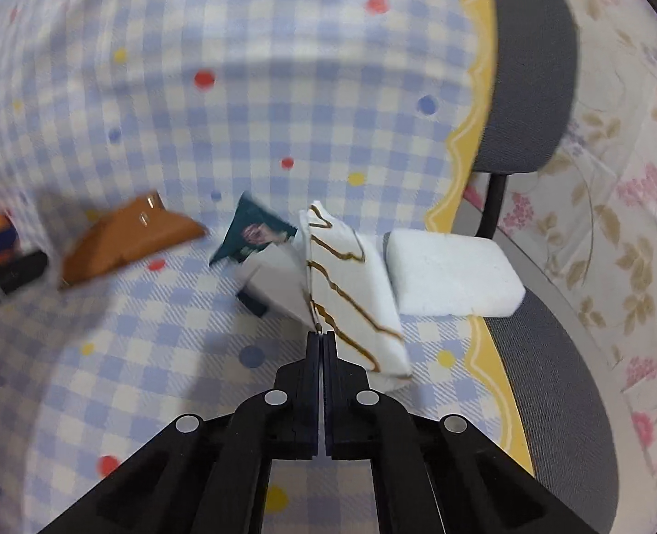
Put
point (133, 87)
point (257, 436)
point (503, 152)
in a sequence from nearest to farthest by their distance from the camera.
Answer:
point (257, 436), point (133, 87), point (503, 152)

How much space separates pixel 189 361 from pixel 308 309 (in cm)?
7.7

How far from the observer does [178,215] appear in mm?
211

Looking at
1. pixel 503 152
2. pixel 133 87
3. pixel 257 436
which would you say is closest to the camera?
pixel 257 436

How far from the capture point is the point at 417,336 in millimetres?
180

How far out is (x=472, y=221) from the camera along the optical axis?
0.410m

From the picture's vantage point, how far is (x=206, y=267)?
199mm

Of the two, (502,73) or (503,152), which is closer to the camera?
(502,73)

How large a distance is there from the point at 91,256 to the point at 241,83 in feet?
0.590

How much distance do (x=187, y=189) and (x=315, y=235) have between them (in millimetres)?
117

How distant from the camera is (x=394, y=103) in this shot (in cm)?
17.4

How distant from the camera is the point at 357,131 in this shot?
18.9cm

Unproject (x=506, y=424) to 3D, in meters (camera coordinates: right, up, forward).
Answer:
(0.113, -0.098, 0.131)

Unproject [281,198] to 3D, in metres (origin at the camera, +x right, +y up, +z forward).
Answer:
(-0.038, 0.055, 0.221)

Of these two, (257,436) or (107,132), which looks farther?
(107,132)

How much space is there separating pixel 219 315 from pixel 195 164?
0.118 m

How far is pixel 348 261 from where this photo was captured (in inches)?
7.28

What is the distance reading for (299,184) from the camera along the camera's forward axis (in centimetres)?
21.5

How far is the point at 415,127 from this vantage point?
0.186 metres

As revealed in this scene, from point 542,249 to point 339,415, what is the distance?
39.7 cm

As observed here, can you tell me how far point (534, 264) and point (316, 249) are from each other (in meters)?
0.352

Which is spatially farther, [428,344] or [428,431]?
[428,344]

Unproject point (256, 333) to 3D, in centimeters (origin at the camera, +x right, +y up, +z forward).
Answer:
(-4.4, -4.1, 16.7)
